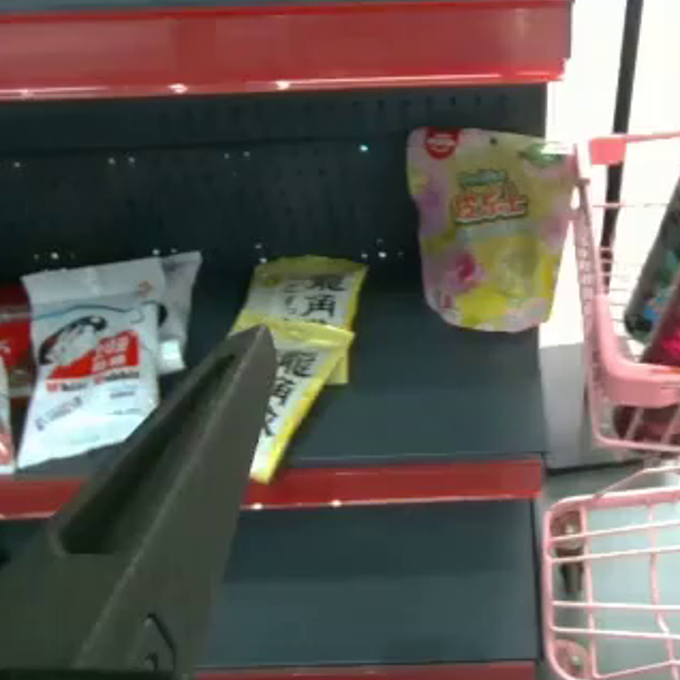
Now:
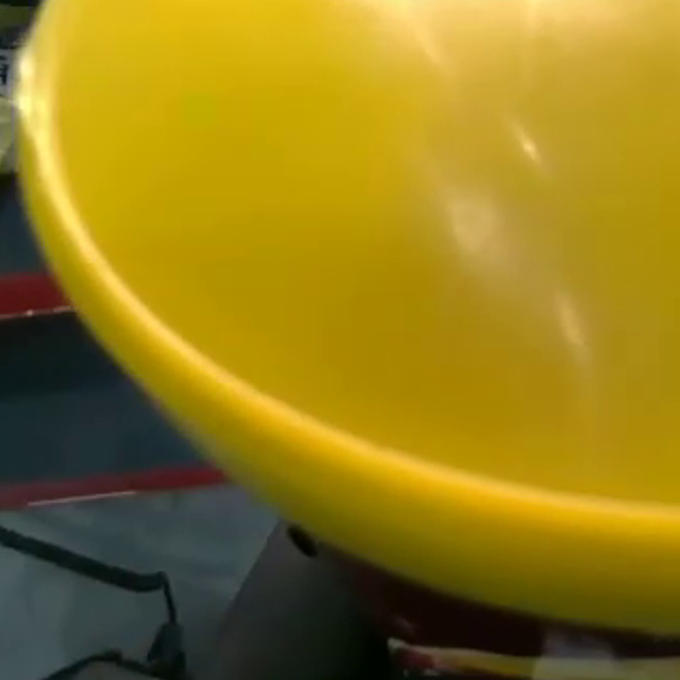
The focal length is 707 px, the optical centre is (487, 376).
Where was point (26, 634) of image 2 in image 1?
out of view
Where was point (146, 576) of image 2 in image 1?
out of view
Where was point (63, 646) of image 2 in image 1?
out of view
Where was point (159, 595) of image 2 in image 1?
out of view
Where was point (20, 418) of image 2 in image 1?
[223, 607]
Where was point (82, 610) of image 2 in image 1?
out of view
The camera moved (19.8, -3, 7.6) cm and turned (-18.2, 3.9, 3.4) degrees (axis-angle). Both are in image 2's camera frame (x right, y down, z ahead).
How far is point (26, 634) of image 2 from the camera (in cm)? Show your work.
Same point in image 1: out of view, so can't triangulate
Depth by eye ≈ 93.1 cm
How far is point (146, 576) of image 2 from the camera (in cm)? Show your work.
Same point in image 1: out of view, so can't triangulate
Depth by eye ≈ 95.9 cm
